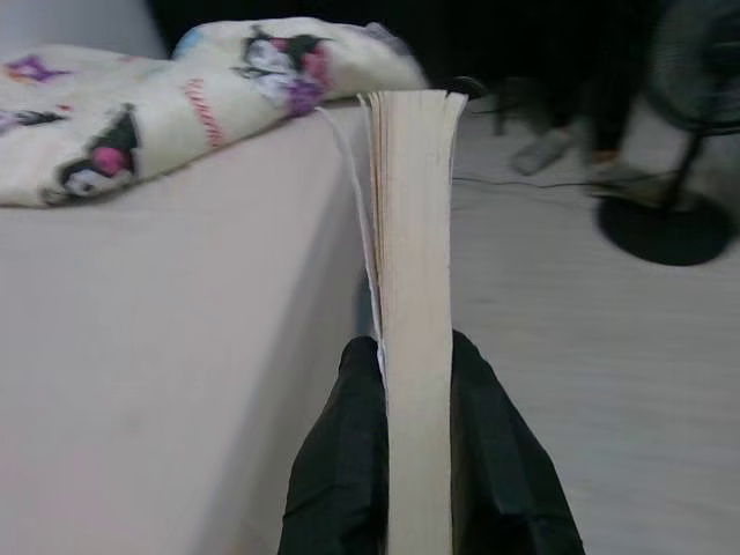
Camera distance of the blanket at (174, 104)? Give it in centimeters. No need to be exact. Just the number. 75
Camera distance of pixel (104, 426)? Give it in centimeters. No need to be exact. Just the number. 44
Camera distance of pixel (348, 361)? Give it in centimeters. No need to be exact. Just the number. 9
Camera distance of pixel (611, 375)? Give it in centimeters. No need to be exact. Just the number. 94
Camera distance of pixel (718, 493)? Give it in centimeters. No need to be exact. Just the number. 81
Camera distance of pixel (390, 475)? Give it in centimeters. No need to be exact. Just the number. 7
